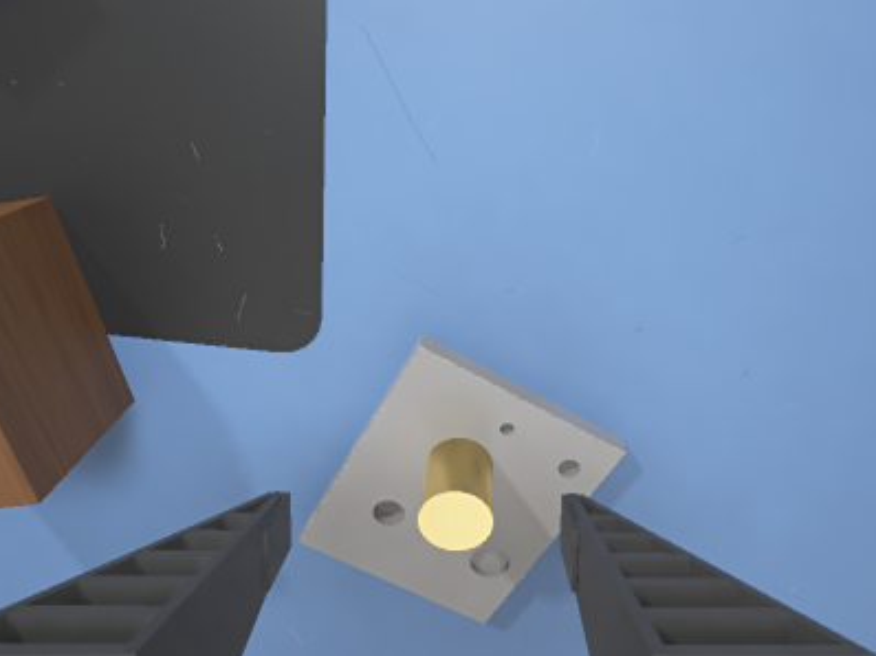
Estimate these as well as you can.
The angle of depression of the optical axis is 63 deg.
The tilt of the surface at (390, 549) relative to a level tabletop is 0 deg.
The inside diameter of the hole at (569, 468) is 0.9 cm.
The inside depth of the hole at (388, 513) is 0.7 cm.
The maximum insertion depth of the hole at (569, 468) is 0.5 cm.
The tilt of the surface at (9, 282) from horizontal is 90 deg.
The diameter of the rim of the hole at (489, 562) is 1.7 cm.
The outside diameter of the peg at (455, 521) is 2.7 cm.
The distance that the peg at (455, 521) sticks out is 3.1 cm.
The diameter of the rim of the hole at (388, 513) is 1.3 cm.
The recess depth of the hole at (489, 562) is 0.4 cm.
